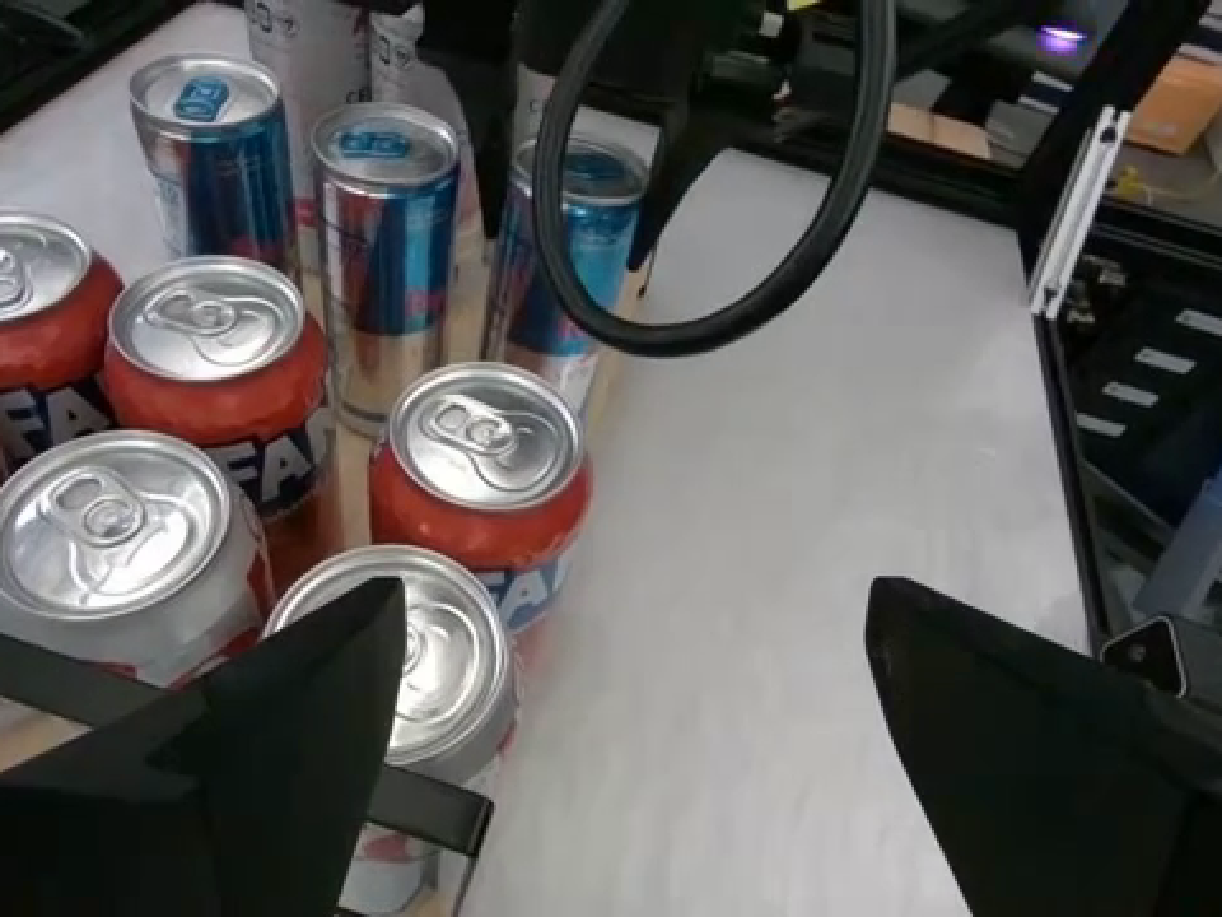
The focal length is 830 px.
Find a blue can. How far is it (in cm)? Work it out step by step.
Location: (204, 100)
Edges: (154, 174), (288, 159)
Size in pixels = sqrt((288 - 154)**2 + (174 - 159)**2) = 135 px
Actual size ~ 4.8 cm
Distance = focal length * actual size / size in pixels = 830 * 4.8 / 135 = 29.5 cm
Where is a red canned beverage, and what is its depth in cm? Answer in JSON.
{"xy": [1, 284], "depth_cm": 24.1}
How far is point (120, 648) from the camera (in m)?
0.190
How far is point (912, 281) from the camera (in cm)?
62.2
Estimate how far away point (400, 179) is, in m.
0.285
